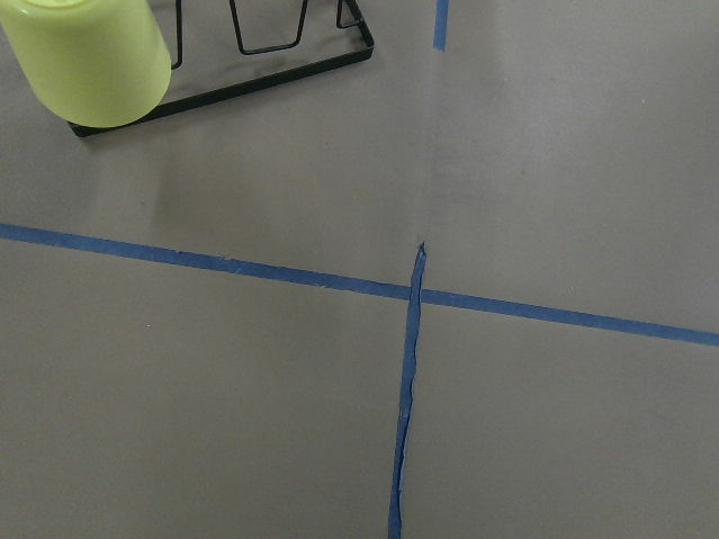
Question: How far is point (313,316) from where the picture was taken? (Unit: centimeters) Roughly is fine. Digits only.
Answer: 36

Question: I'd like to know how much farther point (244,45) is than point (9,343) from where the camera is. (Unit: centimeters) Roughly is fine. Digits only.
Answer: 7

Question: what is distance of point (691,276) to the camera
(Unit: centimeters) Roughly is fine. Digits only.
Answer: 42

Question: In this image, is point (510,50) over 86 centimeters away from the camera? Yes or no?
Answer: No.

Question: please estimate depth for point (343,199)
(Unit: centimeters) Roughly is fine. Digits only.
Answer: 38

